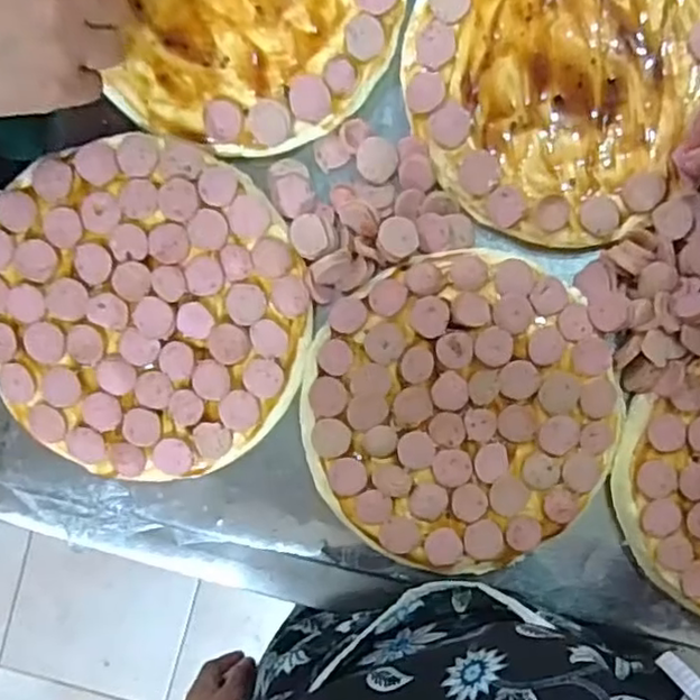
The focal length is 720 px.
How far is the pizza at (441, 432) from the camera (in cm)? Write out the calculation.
Opposite edges: (298, 412), (624, 412)
Actual size ~ 20.7 cm
Apparent size = 624 - 298 = 326 px
Distance from the camera = focal length * actual size / apparent size = 720 * 20.7 / 326 = 45.7 cm
